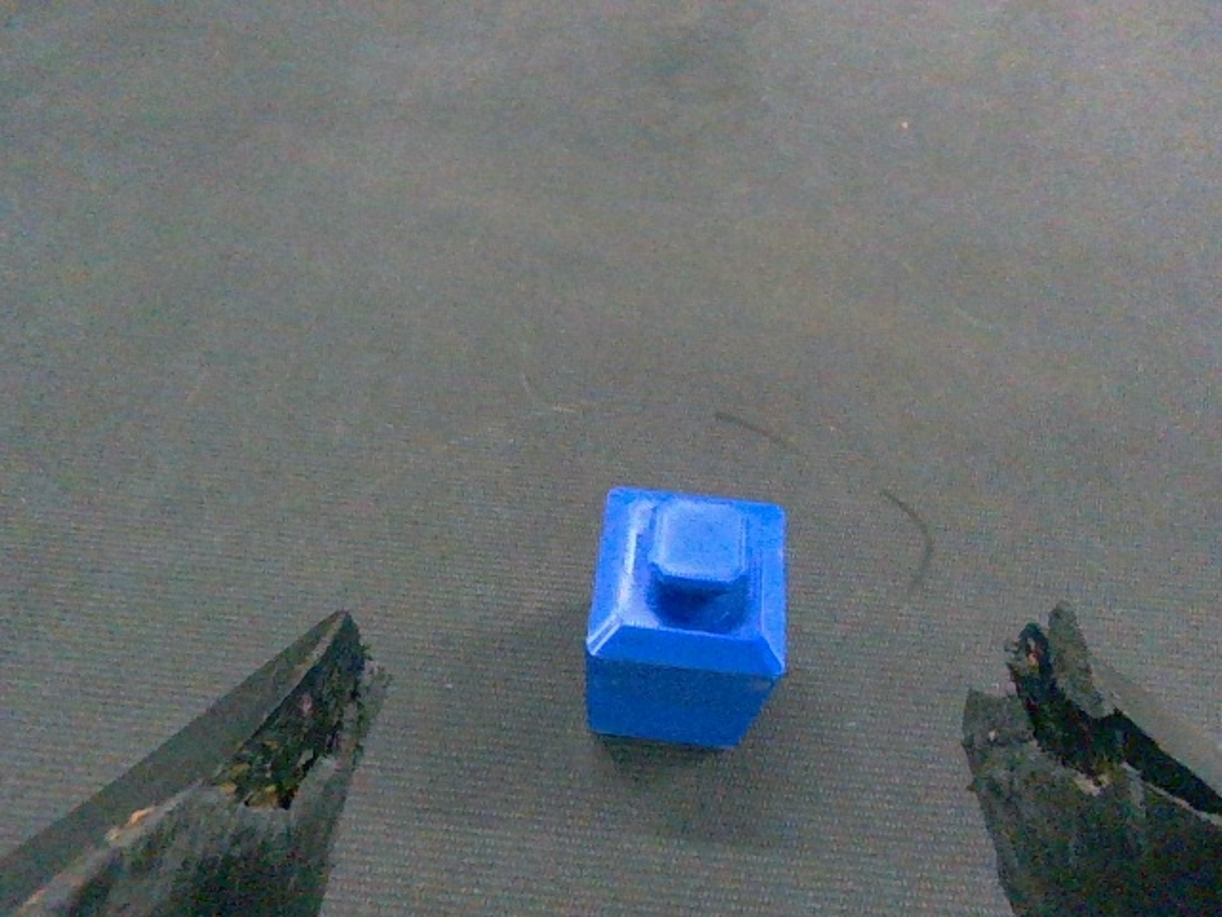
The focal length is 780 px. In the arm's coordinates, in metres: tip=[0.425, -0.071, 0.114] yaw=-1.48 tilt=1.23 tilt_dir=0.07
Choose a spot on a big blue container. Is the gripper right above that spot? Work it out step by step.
Big blue container: pixel (684, 639)
Spot straight below the gripper: (643, 894)
Offset right in the picture: about 0.006 m
Offset up in the picture: about 0.036 m
Picture right, in the arm's axes = (cos(yaw), sin(yaw)) = (cos(-1.48), sin(-1.48)) = (0.091, -0.996)
Picture up, in the arm's axes = (-sin(yaw), cos(yaw)) = (0.996, 0.091)
Move = offset right * picture right + offset up * picture up = 0.006 * (0.091, -0.996) + 0.036 * (0.996, 0.091) = (0.036, -0.003) m
Goal = tip + move = (0.425, -0.071) + (0.036, -0.003) = (0.461, -0.074) m
Length of the move = sqrt(0.036^2 + (-0.003)^2) = 0.036 m
Lined up (within 0.02 m)? 0.036 >= 0.02, so no
